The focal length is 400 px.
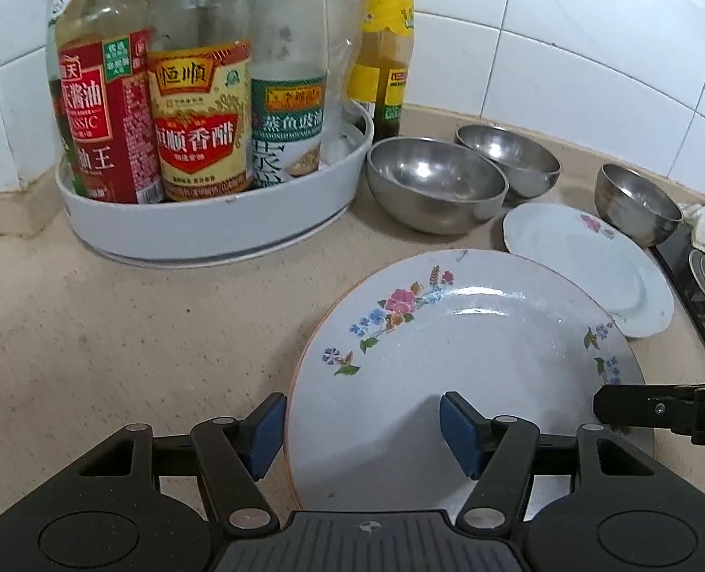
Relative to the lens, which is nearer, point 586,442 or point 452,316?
point 586,442

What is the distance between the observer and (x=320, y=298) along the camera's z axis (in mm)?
261

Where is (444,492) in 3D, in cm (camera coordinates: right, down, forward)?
(3.4, 7.8, 13.3)

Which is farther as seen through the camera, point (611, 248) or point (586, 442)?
point (611, 248)

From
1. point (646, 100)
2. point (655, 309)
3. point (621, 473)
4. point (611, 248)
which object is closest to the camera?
point (621, 473)

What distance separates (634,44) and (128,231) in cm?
59.8

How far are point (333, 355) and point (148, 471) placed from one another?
3.73 inches

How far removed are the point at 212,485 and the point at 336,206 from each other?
10.09 inches

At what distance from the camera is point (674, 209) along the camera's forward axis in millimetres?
341

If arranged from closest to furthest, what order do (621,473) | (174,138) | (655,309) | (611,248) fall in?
(621,473) → (174,138) → (655,309) → (611,248)

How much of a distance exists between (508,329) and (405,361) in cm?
5.5

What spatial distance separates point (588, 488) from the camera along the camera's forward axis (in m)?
0.058

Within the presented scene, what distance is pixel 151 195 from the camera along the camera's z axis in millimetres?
248

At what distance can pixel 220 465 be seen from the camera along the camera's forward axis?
0.076 meters

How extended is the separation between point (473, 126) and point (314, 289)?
271 mm

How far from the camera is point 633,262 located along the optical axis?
318mm

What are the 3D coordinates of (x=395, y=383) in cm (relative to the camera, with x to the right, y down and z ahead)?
(1.7, 4.0, 15.7)

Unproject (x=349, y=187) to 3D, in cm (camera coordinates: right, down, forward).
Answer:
(-0.3, -7.7, 30.4)

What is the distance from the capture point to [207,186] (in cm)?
23.6

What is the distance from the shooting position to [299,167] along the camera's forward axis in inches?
11.13

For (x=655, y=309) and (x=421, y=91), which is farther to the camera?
(x=421, y=91)

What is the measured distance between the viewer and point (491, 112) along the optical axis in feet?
1.516

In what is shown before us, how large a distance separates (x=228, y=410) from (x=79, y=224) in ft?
0.637
